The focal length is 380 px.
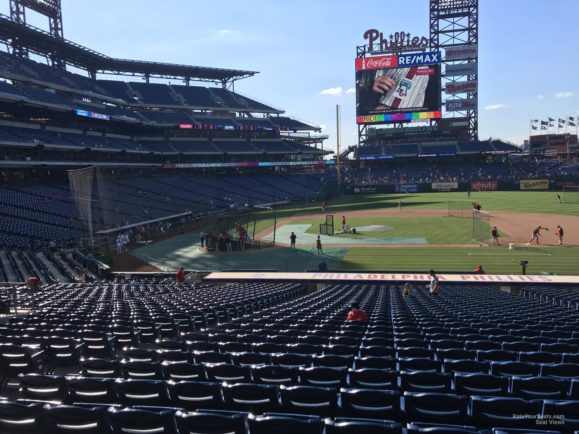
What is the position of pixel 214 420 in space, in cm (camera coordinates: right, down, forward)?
(-73, 198, 373)

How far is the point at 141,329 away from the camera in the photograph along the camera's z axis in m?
8.73

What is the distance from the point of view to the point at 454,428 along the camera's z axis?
344 cm

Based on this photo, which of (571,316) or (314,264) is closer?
(571,316)

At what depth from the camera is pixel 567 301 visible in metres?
13.8

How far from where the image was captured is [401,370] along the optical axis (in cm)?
580

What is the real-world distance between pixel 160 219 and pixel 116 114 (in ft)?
74.1

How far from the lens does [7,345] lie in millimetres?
6828

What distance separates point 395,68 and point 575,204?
4394 cm

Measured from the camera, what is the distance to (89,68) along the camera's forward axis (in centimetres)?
7038

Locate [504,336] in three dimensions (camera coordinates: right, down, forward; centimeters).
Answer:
(432, 240, 769)

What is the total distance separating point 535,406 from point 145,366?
5031 mm

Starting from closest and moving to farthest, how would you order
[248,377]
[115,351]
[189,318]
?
[248,377], [115,351], [189,318]

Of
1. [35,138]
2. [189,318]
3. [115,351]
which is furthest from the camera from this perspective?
[35,138]

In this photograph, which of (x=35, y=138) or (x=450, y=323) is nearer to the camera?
(x=450, y=323)

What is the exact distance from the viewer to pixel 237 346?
701 cm

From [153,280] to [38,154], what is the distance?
3533 cm

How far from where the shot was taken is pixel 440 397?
14.3 feet

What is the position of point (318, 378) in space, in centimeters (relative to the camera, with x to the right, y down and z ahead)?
(41, 229, 543)

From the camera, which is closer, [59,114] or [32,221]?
[32,221]

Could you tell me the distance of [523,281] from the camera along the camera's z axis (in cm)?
1806

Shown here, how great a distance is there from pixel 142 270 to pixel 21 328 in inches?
766

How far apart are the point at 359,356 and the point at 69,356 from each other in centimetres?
528
